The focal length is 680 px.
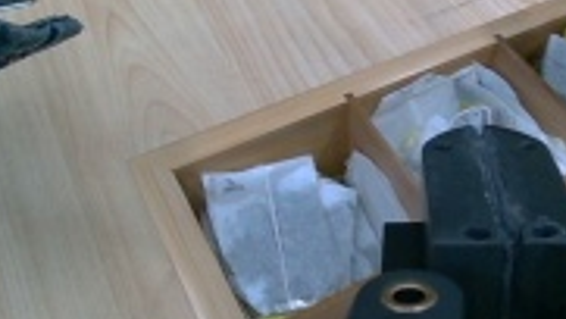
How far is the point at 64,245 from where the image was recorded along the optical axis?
0.313 meters

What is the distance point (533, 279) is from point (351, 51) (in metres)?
0.305

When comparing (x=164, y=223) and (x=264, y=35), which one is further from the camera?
(x=264, y=35)

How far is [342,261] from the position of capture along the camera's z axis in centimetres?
22.4

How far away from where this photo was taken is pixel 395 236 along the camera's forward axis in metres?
0.092

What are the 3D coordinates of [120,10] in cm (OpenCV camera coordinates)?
(-8.9, -8.4, 40.4)

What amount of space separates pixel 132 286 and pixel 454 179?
22.7cm

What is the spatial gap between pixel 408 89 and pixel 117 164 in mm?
150

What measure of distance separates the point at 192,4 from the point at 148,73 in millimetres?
57

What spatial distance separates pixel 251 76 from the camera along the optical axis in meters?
0.366

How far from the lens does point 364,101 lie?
0.833ft

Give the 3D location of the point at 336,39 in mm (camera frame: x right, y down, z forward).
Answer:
(30, -67, 379)

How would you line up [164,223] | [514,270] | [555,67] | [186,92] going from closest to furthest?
[514,270]
[164,223]
[555,67]
[186,92]

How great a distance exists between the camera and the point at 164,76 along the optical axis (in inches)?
14.60

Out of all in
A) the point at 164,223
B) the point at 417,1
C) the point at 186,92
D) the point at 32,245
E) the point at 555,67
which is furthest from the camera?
the point at 417,1

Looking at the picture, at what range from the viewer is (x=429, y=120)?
0.843ft

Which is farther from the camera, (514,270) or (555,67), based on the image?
(555,67)

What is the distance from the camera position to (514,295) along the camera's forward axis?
0.077m

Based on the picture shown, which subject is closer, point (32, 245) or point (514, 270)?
point (514, 270)

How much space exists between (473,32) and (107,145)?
18.2cm

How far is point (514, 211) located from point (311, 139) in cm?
17.1

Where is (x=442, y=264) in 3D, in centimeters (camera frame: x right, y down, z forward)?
(1.9, 1.2, 7.9)

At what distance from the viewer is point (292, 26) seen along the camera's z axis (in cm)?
38.8
